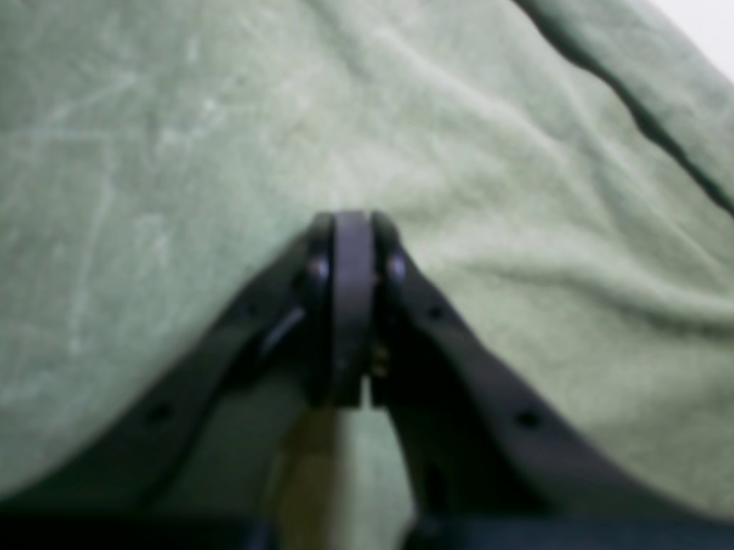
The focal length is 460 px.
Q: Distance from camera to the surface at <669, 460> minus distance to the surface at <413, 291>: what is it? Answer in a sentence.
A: The depth offset of the surface at <669, 460> relative to the surface at <413, 291> is 3.2 inches.
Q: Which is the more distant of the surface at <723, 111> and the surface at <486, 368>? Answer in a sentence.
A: Comparing the surface at <486, 368> and the surface at <723, 111>, the more distant object is the surface at <723, 111>.
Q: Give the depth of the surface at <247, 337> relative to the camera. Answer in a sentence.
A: Looking through the camera, the surface at <247, 337> is about 3.1 inches away.
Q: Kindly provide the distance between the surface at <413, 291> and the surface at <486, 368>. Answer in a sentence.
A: A string stretched from the surface at <413, 291> to the surface at <486, 368> would measure 1.0 inches.
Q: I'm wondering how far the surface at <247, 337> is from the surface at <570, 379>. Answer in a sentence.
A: The actual distance between the surface at <570, 379> and the surface at <247, 337> is close to 5.1 inches.
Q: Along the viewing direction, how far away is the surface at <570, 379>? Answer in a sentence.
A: In this image, the depth of the surface at <570, 379> is roughly 6.5 inches.
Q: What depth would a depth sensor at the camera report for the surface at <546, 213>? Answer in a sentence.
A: The distance from the camera to the surface at <546, 213> is 6.2 inches.
